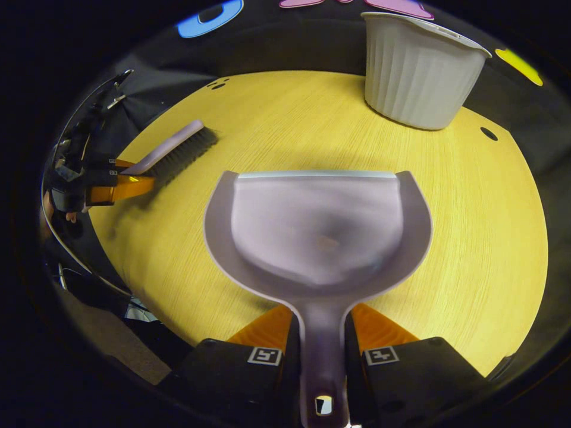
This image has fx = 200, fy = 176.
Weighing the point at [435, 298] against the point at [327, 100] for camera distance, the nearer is the point at [435, 298].
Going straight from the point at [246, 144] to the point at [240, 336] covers 11 inches.
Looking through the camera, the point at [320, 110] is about 12 inches away.
